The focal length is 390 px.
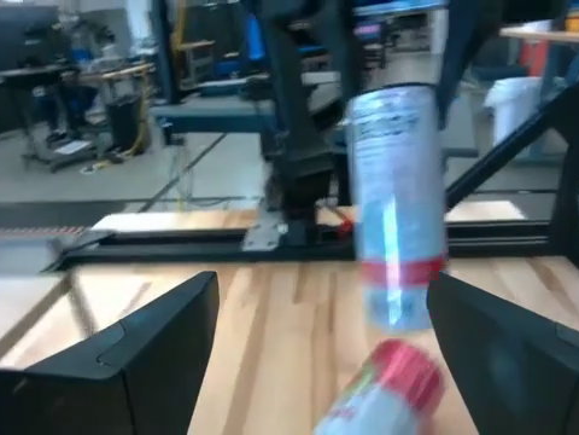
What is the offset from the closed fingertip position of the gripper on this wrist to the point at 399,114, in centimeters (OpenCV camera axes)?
(5.3, -7.8, 11.2)

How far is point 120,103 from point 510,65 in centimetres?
378.7

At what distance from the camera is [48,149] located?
4.095 meters

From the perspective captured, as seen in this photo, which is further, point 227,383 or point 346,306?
point 346,306

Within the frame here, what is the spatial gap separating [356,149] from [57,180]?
4021 millimetres

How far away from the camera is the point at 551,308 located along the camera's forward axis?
1.452 feet

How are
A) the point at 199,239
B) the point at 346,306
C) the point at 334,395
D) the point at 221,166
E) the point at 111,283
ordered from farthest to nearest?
the point at 221,166 → the point at 199,239 → the point at 111,283 → the point at 346,306 → the point at 334,395

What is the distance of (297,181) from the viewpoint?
1.670 ft

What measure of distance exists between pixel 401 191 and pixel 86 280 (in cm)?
51.5

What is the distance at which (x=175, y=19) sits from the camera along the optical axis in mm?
982

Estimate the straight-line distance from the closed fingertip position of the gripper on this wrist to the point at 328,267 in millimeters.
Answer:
451

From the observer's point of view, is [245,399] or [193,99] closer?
[245,399]

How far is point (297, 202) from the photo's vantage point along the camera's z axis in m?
0.541

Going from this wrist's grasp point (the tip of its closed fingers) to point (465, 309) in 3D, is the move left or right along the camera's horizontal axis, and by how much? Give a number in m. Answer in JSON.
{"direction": "right", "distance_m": 0.029}

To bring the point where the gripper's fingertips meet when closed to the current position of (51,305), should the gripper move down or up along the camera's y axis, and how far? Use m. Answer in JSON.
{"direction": "down", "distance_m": 0.047}

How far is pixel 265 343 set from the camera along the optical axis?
429mm

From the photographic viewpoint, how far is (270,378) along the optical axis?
38.5 cm

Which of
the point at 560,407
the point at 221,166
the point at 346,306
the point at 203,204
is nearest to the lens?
the point at 560,407

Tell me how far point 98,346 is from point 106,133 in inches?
188.67

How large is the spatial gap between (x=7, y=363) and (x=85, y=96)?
4653 millimetres

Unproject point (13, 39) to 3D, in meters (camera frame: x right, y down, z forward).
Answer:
(-2.611, -1.685, 3.667)

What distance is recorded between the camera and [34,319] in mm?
281

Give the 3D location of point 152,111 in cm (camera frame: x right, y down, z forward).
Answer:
(-35.3, -27.2, 100.5)

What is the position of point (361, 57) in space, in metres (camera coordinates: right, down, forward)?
(0.051, -0.115, 0.281)

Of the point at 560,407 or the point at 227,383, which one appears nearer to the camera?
the point at 560,407

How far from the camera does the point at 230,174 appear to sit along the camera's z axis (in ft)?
11.255

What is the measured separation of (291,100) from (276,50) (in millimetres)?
61
